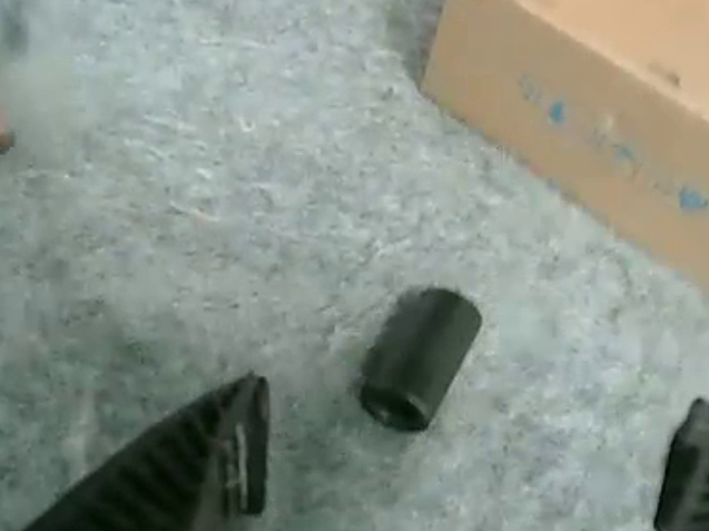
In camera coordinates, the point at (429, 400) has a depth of 199 mm.
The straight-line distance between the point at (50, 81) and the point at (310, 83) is 80 mm.
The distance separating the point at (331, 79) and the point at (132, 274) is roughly 100 mm.
